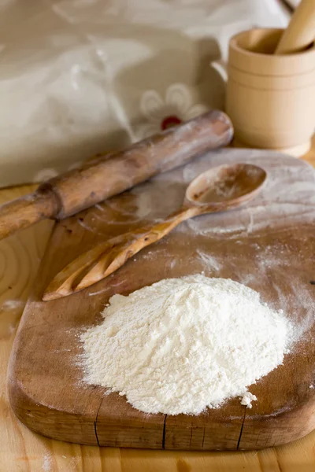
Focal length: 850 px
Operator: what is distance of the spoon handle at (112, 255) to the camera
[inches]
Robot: 28.9 inches
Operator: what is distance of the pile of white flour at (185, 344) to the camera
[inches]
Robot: 25.1 inches
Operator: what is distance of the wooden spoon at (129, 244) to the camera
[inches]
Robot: 29.2 inches
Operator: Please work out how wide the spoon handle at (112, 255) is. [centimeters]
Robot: 2.5 centimeters
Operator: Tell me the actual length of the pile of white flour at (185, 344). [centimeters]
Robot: 15.8 centimeters
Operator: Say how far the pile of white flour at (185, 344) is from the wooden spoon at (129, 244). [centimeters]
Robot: 13.5 centimeters
